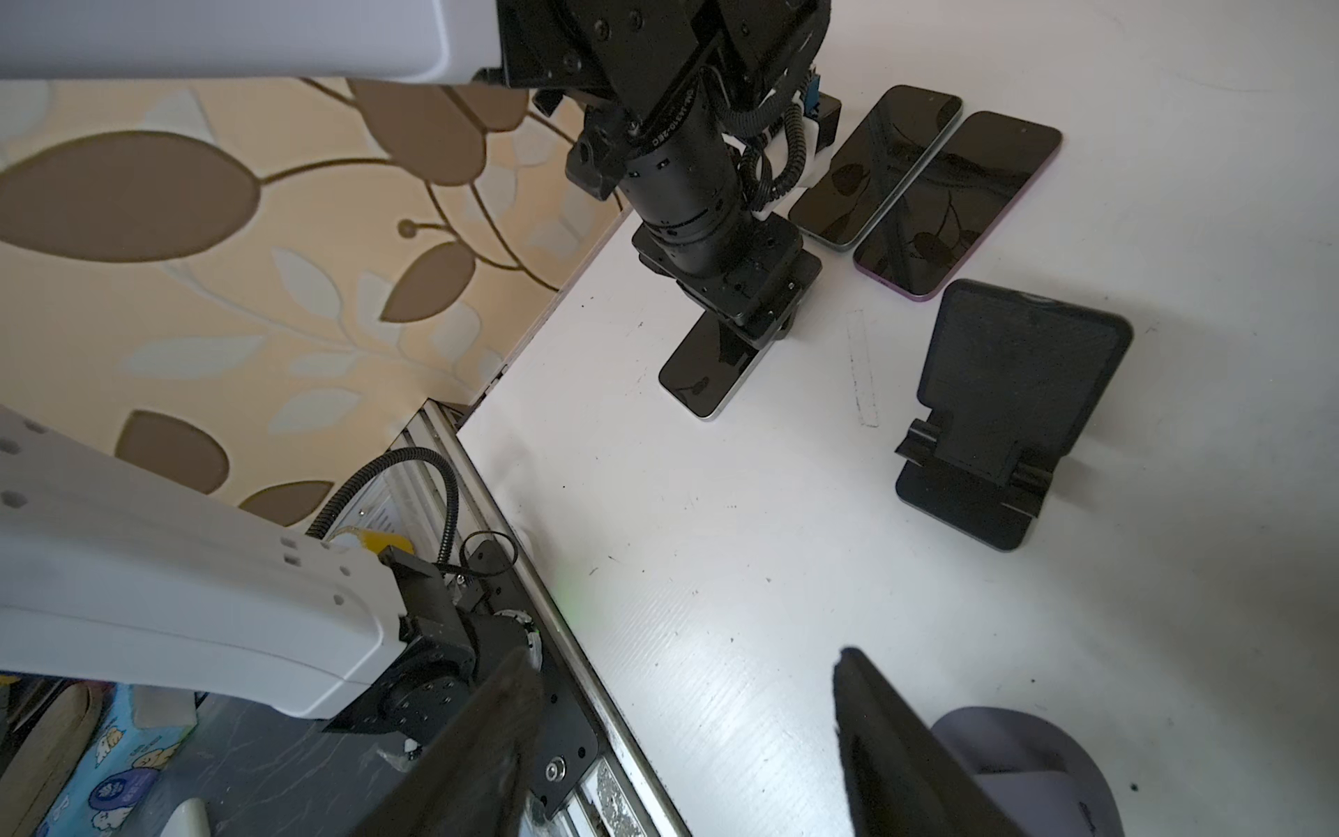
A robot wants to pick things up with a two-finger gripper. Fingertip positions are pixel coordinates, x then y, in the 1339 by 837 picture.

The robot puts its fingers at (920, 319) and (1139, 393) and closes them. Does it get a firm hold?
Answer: Yes

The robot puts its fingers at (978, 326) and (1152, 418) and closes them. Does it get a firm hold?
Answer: No

